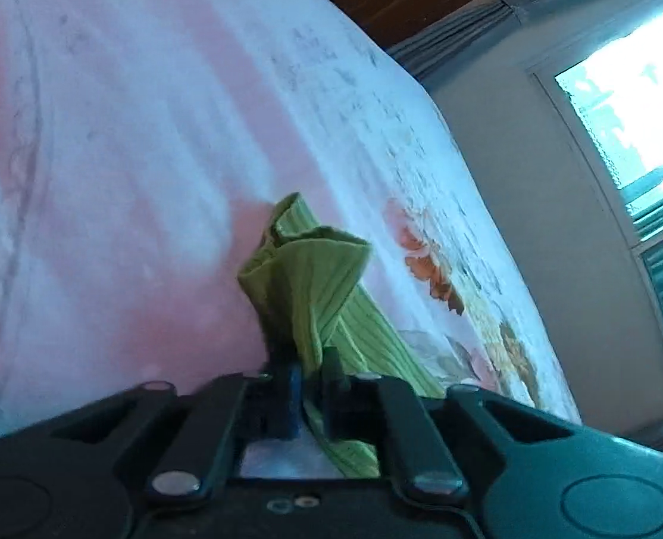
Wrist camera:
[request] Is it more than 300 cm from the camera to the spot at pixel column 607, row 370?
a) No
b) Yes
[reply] a
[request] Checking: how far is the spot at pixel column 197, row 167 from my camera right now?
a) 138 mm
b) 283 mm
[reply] a
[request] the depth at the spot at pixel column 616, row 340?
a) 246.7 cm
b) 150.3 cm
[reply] b
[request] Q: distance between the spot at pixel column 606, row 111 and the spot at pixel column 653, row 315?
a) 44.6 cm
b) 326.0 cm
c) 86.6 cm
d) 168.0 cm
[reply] c
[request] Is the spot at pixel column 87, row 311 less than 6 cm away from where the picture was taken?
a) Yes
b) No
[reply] b
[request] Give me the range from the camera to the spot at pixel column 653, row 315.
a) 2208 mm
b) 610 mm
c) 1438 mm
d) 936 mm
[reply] c
